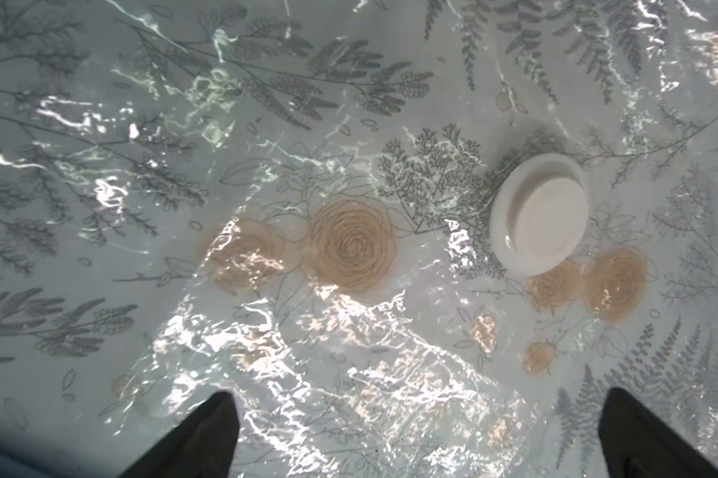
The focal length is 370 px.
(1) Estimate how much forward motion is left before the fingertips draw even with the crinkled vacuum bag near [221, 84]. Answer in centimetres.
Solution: 7.7 centimetres
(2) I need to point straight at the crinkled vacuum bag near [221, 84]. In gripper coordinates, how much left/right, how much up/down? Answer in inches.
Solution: 2.7 inches left, then 2.4 inches up
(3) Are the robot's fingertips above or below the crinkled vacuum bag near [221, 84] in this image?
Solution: below
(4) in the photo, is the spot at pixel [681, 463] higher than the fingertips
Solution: no
